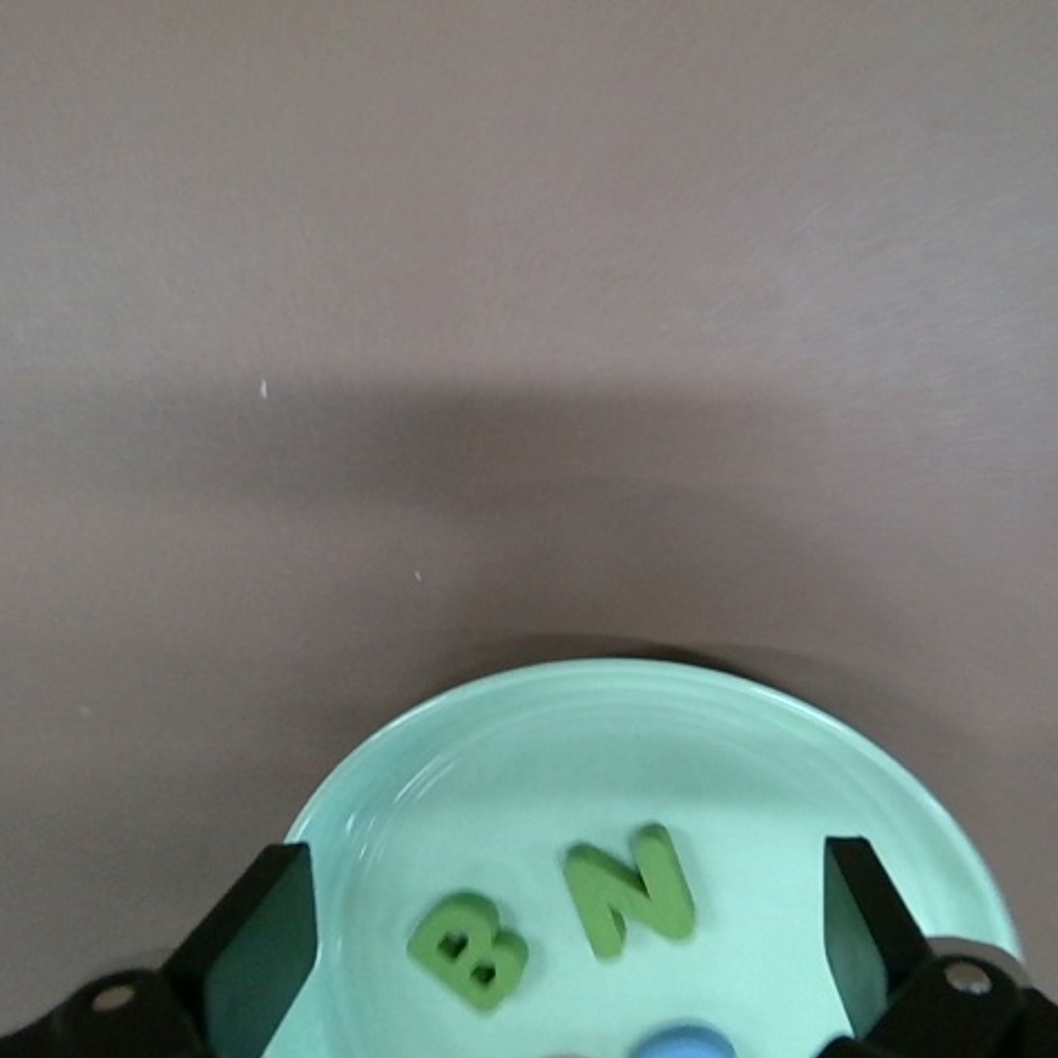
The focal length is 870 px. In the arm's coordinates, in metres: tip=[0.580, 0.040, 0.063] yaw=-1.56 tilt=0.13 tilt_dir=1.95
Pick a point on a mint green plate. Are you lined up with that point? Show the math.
Mint green plate: pixel (523, 764)
Spot straight below the gripper: (611, 728)
Error right in the picture ≈ -0.024 m
Error up in the picture ≈ -0.011 m
Picture right, in the arm's axes = (cos(yaw), sin(yaw)) = (cos(-1.56), sin(-1.56)) = (0.011, -1.000)
Picture up, in the arm's axes = (-sin(yaw), cos(yaw)) = (1.000, 0.011)
Move = error right * picture right + error up * picture up = -0.024 * (0.011, -1.000) + (-0.011) * (1.000, 0.011) = (-0.011, 0.024) m
New position = tip + move = (0.580, 0.040) + (-0.011, 0.024) = (0.569, 0.064) m
Distance to move = sqrt((-0.011)^2 + 0.024^2) = 0.026 m
Lined up (within 0.02 m)? 0.026 >= 0.02, so no
